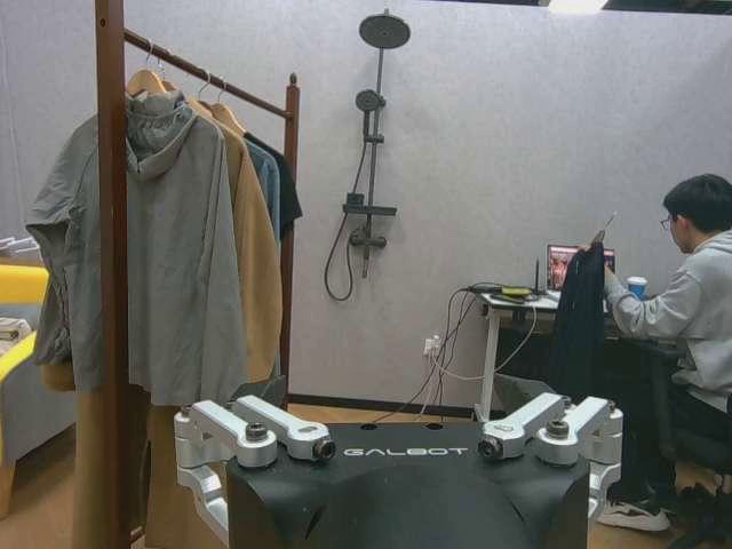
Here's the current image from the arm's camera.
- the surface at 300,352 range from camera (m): 2.56
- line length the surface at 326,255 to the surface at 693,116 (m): 2.05
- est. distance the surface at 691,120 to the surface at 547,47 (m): 0.84
